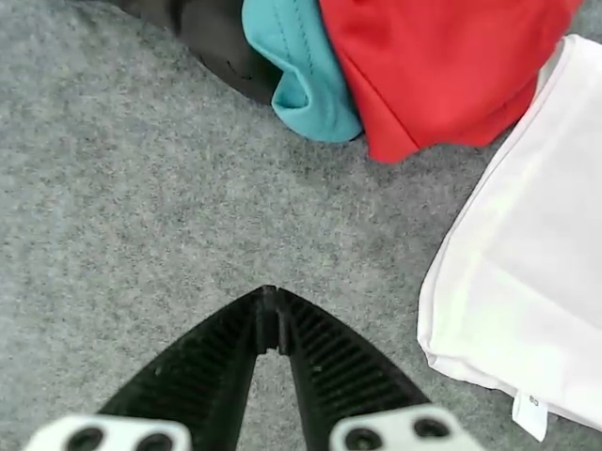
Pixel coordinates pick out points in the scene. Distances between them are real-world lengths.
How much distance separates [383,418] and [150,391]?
1.79 inches

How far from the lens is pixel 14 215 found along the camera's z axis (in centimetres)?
18.8

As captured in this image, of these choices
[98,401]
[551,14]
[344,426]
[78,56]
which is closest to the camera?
[344,426]

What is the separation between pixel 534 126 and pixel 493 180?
0.083 ft

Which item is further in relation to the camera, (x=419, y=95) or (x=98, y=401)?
(x=98, y=401)

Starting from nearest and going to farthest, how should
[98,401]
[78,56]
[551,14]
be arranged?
[551,14]
[78,56]
[98,401]

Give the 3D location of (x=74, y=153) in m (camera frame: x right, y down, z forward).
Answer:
(-0.091, -0.029, 0.181)

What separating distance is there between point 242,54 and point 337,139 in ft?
0.141

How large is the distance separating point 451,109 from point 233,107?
8.4cm

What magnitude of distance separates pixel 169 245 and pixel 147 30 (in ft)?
0.289

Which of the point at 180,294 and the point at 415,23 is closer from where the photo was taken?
the point at 415,23

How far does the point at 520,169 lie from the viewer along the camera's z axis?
176 millimetres

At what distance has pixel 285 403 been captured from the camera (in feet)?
0.653

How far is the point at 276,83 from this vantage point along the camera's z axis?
0.149 metres

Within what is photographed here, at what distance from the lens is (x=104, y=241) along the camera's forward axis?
18.9 cm

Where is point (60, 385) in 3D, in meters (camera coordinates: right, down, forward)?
(-0.110, 0.078, 0.205)

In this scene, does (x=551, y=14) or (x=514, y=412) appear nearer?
(x=551, y=14)

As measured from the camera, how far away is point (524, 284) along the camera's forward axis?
18.1cm

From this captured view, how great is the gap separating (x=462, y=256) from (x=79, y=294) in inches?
6.64

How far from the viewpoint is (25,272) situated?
0.634ft

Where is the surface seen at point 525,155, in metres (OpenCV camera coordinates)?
(0.094, -0.027, 0.174)

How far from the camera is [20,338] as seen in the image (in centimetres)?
20.0

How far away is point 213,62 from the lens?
15.0 cm
